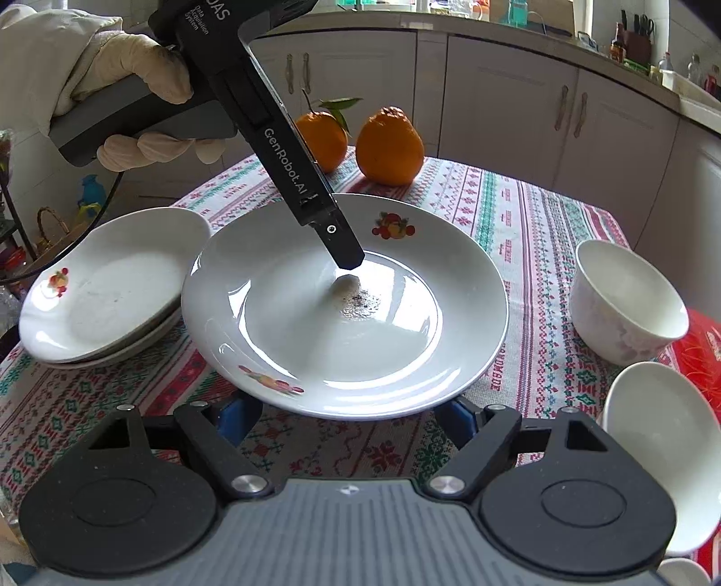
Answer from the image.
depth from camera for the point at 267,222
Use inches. 7.8 inches
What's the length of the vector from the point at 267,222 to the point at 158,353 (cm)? 11.4 centimeters
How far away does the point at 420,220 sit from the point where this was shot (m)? 0.209 meters
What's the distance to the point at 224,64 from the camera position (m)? 0.117 meters
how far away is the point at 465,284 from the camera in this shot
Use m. 0.180 meters
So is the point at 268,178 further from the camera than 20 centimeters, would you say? Yep
